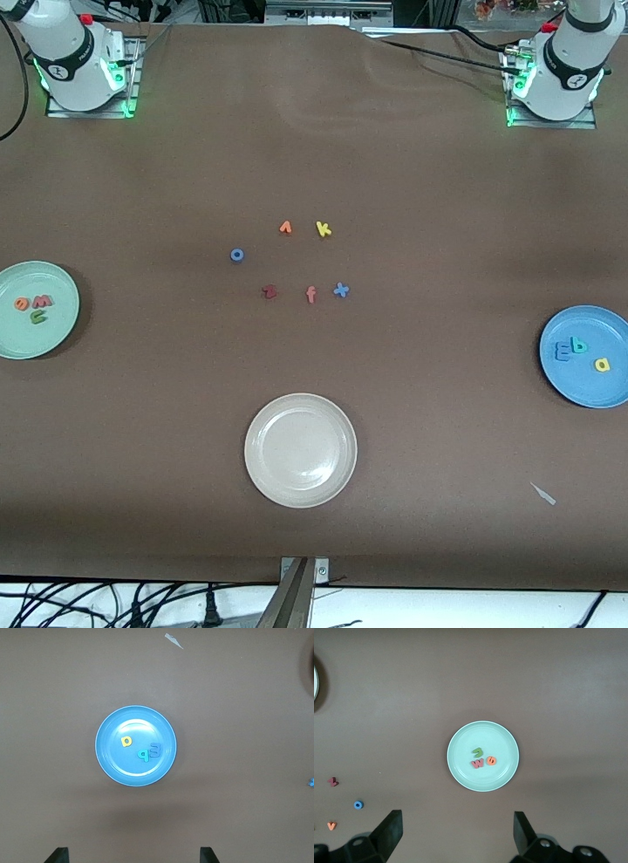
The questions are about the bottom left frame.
[request] For my lab report, what is the width of the blue plate at (112, 757)? Round it. Don't use digits.
[reply] Twenty centimetres.
[request] Camera-to-blue plate at (112, 757) range? Round it. Don't use digits.
[reply] Fifty-six centimetres.
